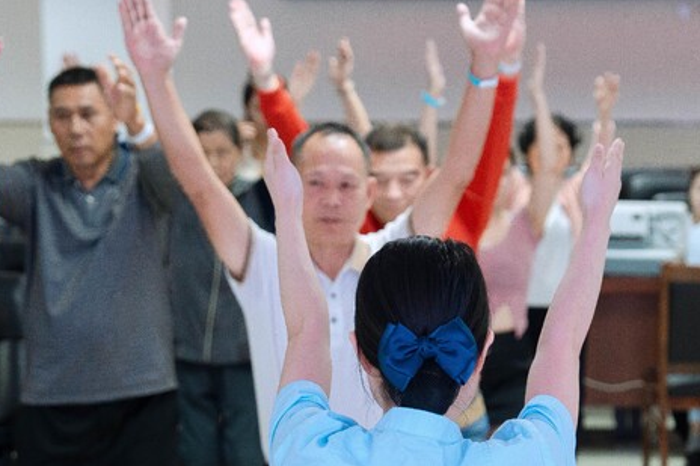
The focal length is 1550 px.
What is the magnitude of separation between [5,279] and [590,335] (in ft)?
10.4

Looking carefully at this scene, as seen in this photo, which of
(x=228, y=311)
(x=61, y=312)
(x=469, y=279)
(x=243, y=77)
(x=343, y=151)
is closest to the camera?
(x=469, y=279)

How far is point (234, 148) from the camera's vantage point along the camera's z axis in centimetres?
524

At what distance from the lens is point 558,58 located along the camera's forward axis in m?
11.7

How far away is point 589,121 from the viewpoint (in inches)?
459

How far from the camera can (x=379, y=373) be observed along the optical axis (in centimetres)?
177

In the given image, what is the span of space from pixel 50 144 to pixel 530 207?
195 inches

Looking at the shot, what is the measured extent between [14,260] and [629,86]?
674 cm

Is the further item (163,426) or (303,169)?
(163,426)

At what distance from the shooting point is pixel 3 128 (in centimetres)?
1220

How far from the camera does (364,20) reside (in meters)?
11.8

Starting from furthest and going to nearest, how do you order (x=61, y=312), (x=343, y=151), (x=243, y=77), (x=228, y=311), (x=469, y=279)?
(x=243, y=77), (x=228, y=311), (x=61, y=312), (x=343, y=151), (x=469, y=279)

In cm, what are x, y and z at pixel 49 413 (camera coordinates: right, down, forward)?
(-77, 46, 402)

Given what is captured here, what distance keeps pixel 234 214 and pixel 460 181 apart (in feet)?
1.34

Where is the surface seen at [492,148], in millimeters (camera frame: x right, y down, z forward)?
(272, -161, 2957)

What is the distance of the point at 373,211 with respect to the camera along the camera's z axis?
3.63 meters

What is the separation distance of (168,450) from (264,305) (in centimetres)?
141

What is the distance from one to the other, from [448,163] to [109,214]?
143cm

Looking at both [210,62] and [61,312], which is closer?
[61,312]

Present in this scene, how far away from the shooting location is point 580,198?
80.6 inches

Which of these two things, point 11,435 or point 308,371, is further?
point 11,435

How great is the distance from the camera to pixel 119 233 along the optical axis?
3977 mm

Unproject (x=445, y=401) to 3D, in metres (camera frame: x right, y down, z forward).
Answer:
(0.11, 0.19, 1.75)
